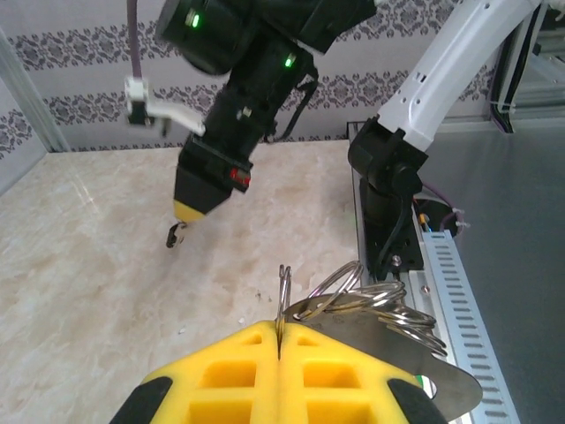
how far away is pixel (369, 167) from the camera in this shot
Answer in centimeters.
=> about 42.3 cm
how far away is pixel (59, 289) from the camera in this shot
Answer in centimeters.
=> about 49.1 cm
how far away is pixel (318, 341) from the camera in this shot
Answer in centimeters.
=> about 8.0 cm
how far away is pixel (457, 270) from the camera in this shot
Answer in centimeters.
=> about 43.6 cm
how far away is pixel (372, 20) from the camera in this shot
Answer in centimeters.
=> about 62.1 cm
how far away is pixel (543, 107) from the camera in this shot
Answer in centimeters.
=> about 69.4 cm
